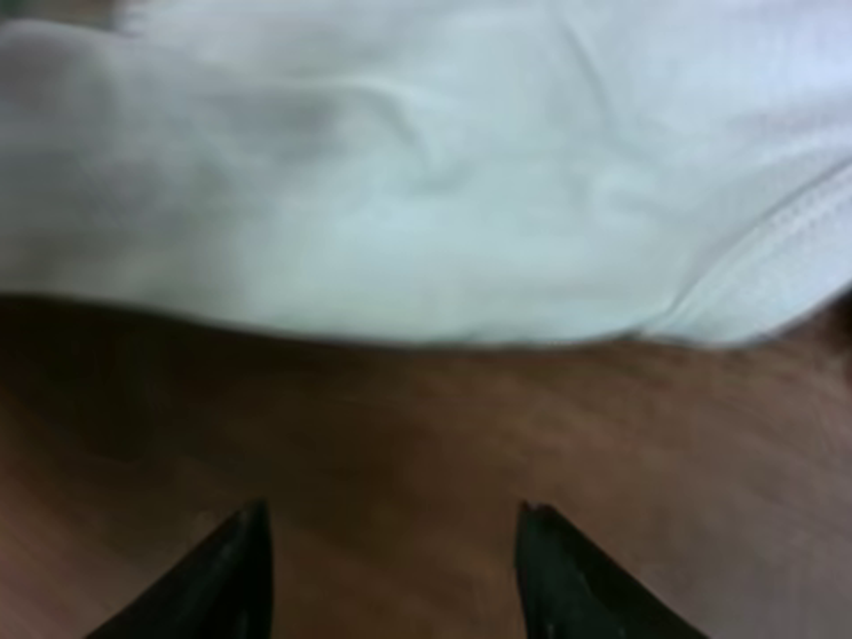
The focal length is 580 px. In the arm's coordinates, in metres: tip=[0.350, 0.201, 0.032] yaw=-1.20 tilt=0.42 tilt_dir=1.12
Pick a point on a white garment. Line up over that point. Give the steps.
White garment: pixel (490, 171)
Going straight down, the gripper lands at: (463, 443)
Gap right in the image ≈ 0.007 m
Gap up in the image ≈ 0.062 m
Image right, in the arm's axes = (cos(yaw), sin(yaw)) = (cos(-1.20), sin(-1.20)) = (0.362, -0.932)
Image up, in the arm's axes = (-sin(yaw), cos(yaw)) = (0.932, 0.362)
Move = gap right · image right + gap up · image up = 0.007 · (0.362, -0.932) + 0.062 · (0.932, 0.362) = (0.060, 0.016) m
New position = tip + move = (0.350, 0.201) + (0.060, 0.016) = (0.410, 0.217) m
Length of the move = √(0.060² + 0.016²) = 0.062 m
Lined up before moving (within 0.02 m)? 0.062 ≥ 0.02, so no
